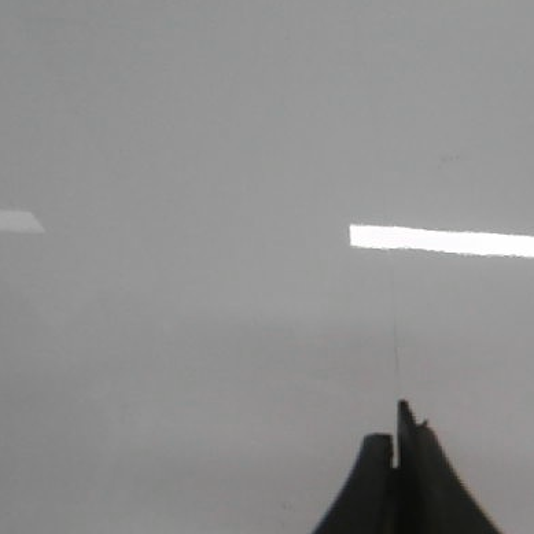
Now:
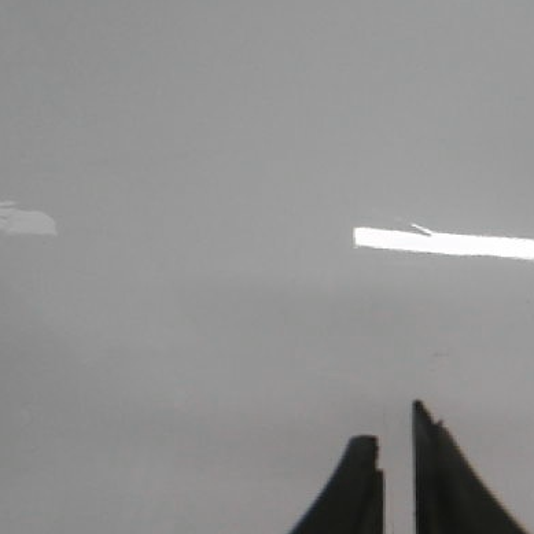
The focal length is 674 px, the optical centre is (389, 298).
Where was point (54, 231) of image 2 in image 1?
[9, 22]
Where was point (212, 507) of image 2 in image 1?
[188, 334]
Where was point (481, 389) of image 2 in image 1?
[494, 194]
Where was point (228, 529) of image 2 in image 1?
[207, 359]
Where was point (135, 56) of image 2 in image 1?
out of view
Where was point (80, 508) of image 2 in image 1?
[37, 339]
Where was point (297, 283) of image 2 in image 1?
[284, 76]
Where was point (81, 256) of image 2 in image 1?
[39, 49]
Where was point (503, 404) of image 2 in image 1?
[519, 211]
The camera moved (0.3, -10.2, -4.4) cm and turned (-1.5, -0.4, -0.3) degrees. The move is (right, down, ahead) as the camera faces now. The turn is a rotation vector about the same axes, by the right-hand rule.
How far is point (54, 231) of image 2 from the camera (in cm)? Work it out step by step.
Match in image 1: (9, 22)
Lens distortion: small
Without the rotation = (9, 22) rotated by (1.5, 0.4, 0.3) degrees = (12, 0)
Parallax in y = 0 - 231 = -231 px
Pixels from centre = 0 - 298 = -298 px
Depth = (focal length * move down - pixels from centre * move ahead) / parallax = (674 * (-10.2) - (-298) * (-4.4)) / (-231) = (-6874.8 - 1311.2) / (-231) = -8186 / (-231) = 35.4 cm
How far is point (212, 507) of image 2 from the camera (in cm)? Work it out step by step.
Match in image 1: (188, 334)
Lens distortion: small
Without the rotation = (188, 334) rotated by (1.5, 0.4, 0.3) degrees = (193, 315)
Parallax in y = 315 - 507 = -192 px
Pixels from centre = 315 - 298 = 17 px
Depth = (focal length * move down - pixels from centre * move ahead) / parallax = (674 * (-10.2) - 17 * (-4.4)) / (-192) = (-6874.8 - (-74.8)) / (-192) = -6800 / (-192) = 35.4 cm
